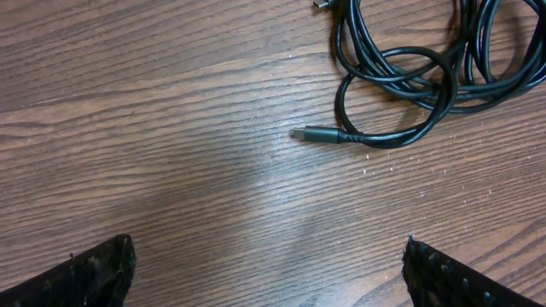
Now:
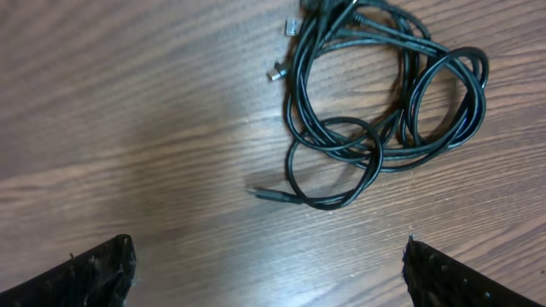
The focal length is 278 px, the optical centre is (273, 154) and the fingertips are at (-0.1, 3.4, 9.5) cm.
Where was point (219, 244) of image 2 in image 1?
[258, 204]
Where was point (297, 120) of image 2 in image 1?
[347, 56]
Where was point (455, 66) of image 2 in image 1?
out of view
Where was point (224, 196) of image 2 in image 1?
[264, 142]
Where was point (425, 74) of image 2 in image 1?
out of view
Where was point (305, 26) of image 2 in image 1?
out of view
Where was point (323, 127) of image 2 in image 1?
[382, 56]
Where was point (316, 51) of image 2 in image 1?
out of view
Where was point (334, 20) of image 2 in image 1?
out of view
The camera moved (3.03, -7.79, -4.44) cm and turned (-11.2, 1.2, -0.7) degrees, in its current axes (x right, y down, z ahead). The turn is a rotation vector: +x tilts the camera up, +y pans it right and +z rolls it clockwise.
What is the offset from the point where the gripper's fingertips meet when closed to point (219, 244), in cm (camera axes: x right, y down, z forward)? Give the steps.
In image 1: (258, 204)
Lens distortion: small
Corrected for the turn = (258, 204) rotated by (11.2, -1.2, 0.7) degrees = (252, 149)
Disparity in y = 149 - 244 = -95 px
Pixels from centre = 149 - 154 = -5 px
Depth = (focal length * move down - pixels from centre * move ahead) / disparity = (278 * (-7.79) - (-5) * (-4.44)) / (-95) = (-2165.62 - 22.2) / (-95) = -2187.82 / (-95) = 23.0 cm
Right of the camera = (x - centre x) * depth / focal length = (219 - 273) * 23.0 / 278 = -4.5 cm
Down from the camera = (y - centre y) * depth / focal length = (244 - 154) * 23.0 / 278 = 7.4 cm
Offset = (right, down, depth) - fingertips = (-4.5, 7.4, 23.0) - (-0.1, 3.4, 9.5) = (-4.4, 4.0, 13.5) cm
Between the fingers? no
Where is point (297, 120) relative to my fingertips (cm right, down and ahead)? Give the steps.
In image 1: (347, 56)
Lens distortion: small
Corrected for the turn = (347, 56) rotated by (11.2, -1.2, 0.7) degrees = (349, -9)
Disparity in y = -9 - 120 = -129 px
Pixels from centre = -9 - 154 = -163 px
Depth = (focal length * move down - pixels from centre * move ahead) / disparity = (278 * (-7.79) - (-163) * (-4.44)) / (-129) = (-2165.62 - 723.72) / (-129) = -2889.34 / (-129) = 22.4 cm
Right of the camera = (x - centre x) * depth / focal length = (297 - 273) * 22.4 / 278 = 1.9 cm
Down from the camera = (y - centre y) * depth / focal length = (120 - 154) * 22.4 / 278 = -2.7 cm
Offset = (right, down, depth) - fingertips = (1.9, -2.7, 22.4) - (-0.1, 3.4, 9.5) = (2.0, -6.1, 12.9) cm
Between the fingers? no
